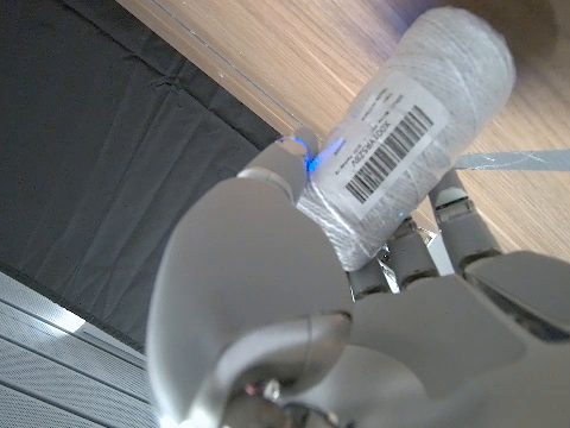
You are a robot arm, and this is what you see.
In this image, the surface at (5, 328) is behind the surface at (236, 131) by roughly 69.2cm.
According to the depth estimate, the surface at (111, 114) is 81.7cm from the camera.
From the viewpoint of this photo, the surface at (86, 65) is 79.2cm away.
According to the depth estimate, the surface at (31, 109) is 82.3cm from the camera.
